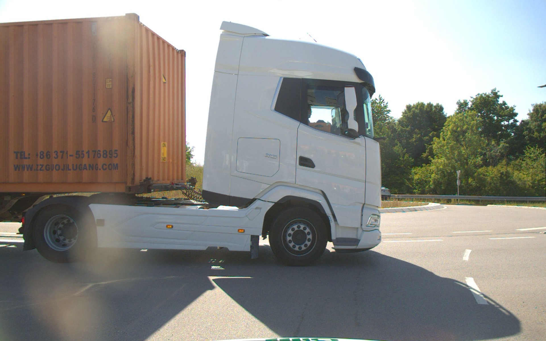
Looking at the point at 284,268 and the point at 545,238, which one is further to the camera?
the point at 545,238

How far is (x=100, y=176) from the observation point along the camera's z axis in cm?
777

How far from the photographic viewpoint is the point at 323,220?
298 inches

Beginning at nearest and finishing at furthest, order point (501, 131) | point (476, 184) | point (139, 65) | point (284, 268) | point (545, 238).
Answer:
point (284, 268), point (139, 65), point (545, 238), point (476, 184), point (501, 131)

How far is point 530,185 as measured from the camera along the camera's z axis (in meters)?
42.2

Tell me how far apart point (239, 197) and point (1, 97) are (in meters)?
4.52

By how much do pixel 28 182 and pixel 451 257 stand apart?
7760mm

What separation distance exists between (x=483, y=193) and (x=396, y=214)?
1201 inches

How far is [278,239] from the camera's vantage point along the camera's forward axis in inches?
301

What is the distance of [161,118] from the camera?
9680 millimetres

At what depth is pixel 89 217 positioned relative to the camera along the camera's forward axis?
7703mm

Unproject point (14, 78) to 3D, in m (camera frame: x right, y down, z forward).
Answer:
(-4.59, -1.50, 8.01)

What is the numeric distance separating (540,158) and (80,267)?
162 feet

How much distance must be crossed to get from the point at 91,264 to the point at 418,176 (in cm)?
4507

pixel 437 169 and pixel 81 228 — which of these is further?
pixel 437 169

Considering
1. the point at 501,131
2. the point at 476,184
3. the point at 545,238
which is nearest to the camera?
the point at 545,238

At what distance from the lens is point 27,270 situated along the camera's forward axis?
725 cm

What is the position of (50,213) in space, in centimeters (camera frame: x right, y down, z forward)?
(-383, 73, 776)

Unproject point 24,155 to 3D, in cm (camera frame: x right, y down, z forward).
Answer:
(-440, -21, 796)

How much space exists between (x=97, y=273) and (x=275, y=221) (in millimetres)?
2905

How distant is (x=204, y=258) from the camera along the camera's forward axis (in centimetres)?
810

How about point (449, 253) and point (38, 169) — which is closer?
point (38, 169)

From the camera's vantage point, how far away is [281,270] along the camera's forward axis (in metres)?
7.71
